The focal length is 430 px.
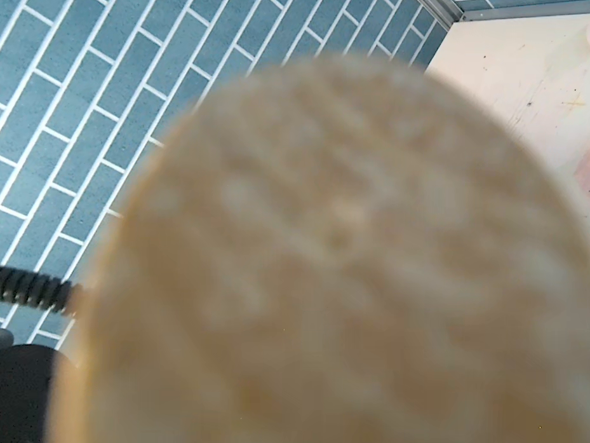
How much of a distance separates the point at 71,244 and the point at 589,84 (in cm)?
77.5

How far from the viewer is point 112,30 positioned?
2.164 feet

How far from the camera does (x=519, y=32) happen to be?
0.581 meters

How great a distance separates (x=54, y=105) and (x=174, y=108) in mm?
165

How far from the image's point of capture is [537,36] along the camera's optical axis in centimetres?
54.7

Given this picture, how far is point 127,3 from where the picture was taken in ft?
2.141

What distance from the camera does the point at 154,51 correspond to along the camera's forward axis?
0.684 meters

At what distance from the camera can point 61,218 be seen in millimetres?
726

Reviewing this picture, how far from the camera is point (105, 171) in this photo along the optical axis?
2.369ft

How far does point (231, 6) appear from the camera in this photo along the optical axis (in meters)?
0.691

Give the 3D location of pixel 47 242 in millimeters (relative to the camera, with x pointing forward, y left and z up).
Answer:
(731, 383, -29)

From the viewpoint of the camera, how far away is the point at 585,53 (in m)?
0.469

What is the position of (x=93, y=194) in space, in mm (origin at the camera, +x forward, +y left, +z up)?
(727, 315, 41)

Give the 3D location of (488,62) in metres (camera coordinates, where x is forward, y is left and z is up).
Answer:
(0.611, -0.296, 0.226)

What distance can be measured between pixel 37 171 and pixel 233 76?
32.3 centimetres
